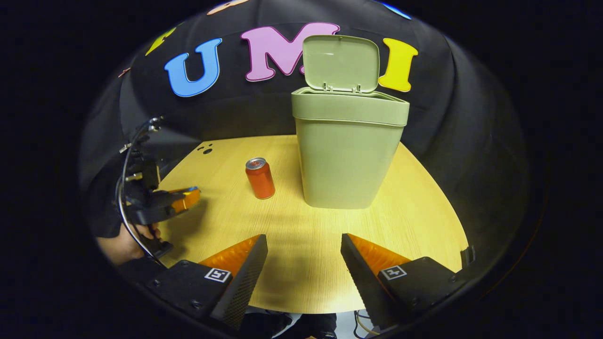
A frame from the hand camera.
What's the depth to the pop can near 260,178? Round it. ~36 cm
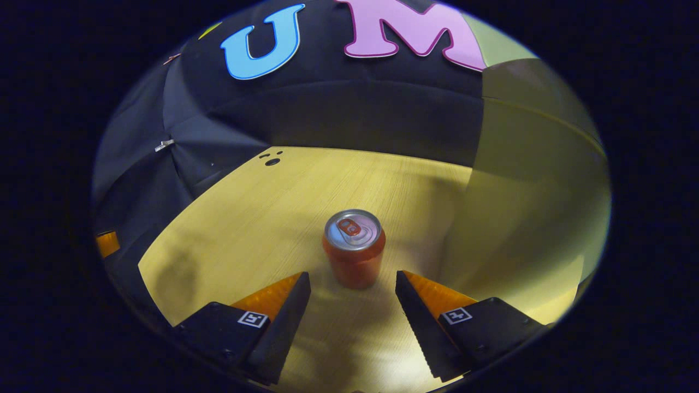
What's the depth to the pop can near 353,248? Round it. ~14 cm
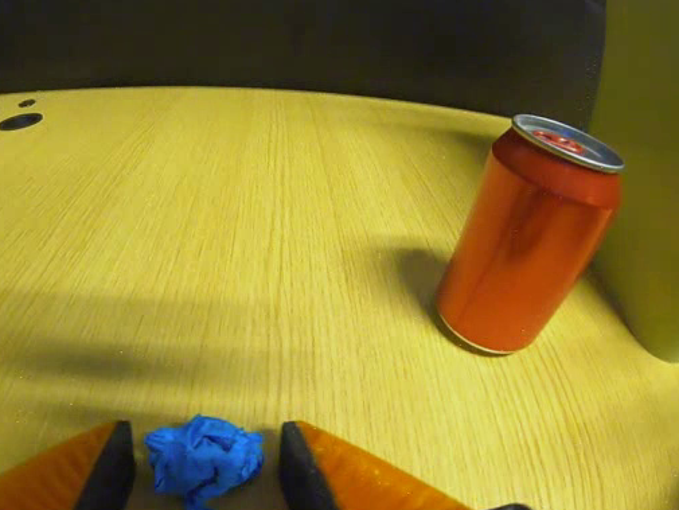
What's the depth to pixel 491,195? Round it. ~17 cm
